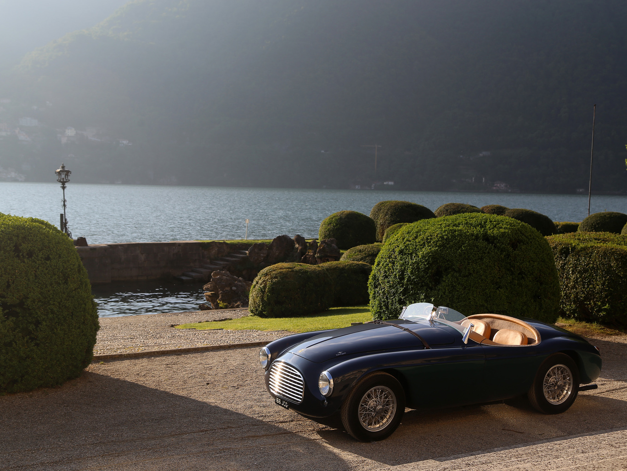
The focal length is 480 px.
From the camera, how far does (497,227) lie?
8.27 m

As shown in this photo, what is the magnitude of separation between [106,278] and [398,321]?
76.8 feet

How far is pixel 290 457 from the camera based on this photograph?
4413mm

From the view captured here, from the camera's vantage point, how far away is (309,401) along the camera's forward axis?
15.1 ft

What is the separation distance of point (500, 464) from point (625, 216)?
107 feet

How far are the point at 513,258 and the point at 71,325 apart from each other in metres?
6.73

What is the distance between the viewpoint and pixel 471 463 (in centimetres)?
427

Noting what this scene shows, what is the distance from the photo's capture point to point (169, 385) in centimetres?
654

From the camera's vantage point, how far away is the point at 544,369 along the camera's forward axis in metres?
5.52

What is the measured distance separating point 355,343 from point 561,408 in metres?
2.68

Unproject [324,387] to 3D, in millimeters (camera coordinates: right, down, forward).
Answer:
(107, 1422, 4528)

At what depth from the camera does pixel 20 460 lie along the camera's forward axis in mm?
4262

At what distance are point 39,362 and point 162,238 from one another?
1738 inches

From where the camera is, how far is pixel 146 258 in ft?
89.3

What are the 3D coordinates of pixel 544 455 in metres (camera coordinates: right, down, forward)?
(2.13, 2.02, 4.46)

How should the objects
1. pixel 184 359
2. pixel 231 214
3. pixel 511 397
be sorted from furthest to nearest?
pixel 231 214, pixel 184 359, pixel 511 397

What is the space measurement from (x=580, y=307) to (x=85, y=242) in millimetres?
23892

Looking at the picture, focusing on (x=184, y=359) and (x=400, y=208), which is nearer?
(x=184, y=359)

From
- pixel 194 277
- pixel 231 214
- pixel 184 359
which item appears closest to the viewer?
pixel 184 359

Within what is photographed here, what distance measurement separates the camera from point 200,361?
774 cm

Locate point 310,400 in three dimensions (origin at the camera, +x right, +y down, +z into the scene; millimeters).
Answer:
(-27, 1575, 4598)

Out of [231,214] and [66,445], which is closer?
[66,445]

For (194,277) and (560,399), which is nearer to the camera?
(560,399)
